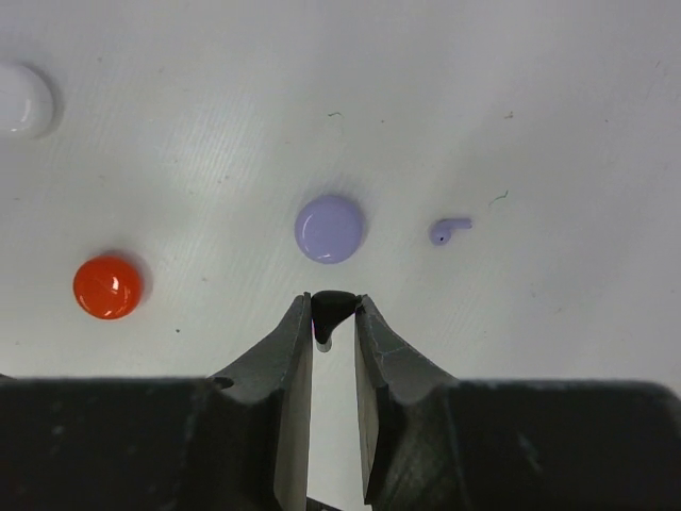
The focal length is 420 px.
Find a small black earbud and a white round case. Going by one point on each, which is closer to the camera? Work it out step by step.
Small black earbud: at (332, 309), depth: about 13.8 cm
White round case: at (21, 99), depth: about 28.2 cm
Comparison: 13.8 < 28.2
Closer: small black earbud
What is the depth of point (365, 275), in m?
0.32
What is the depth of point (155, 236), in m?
0.32
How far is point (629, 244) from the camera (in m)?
0.32
